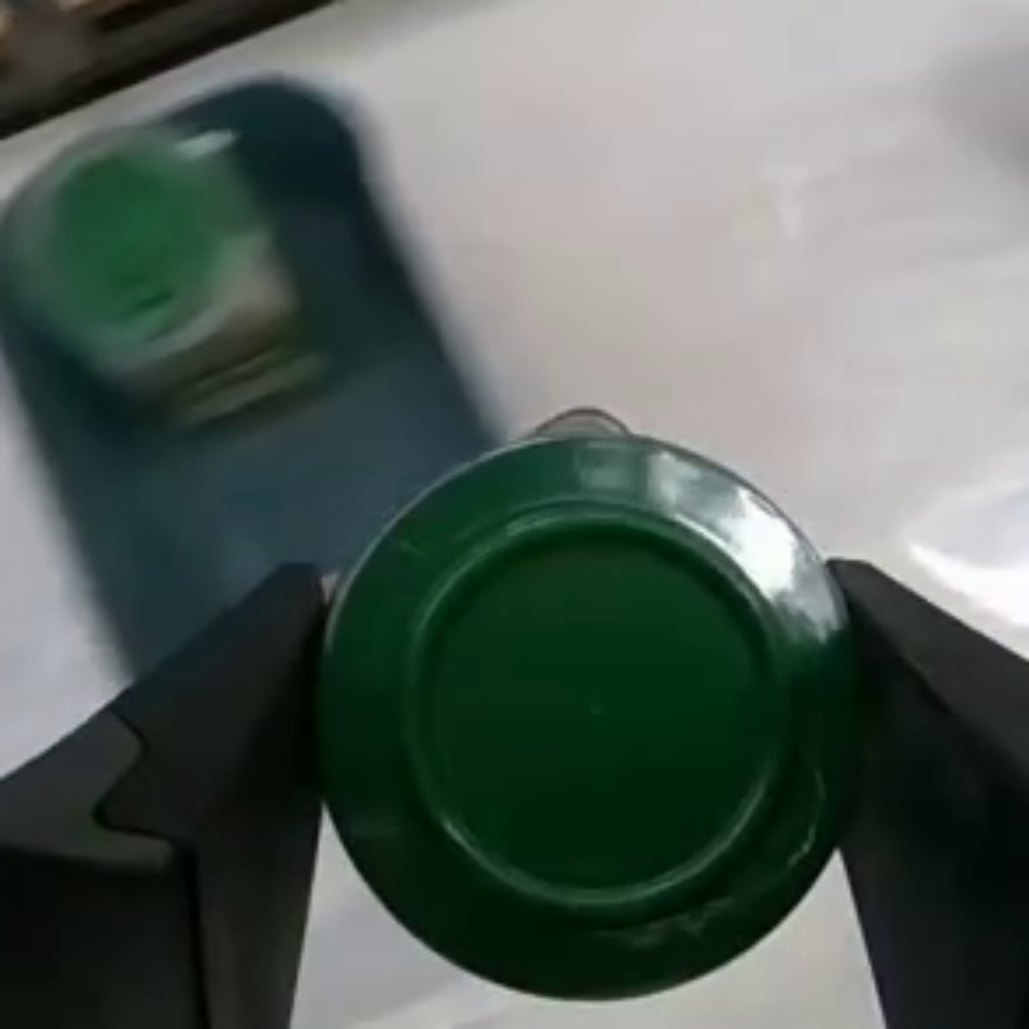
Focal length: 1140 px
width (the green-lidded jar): 44 mm
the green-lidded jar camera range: 86 mm
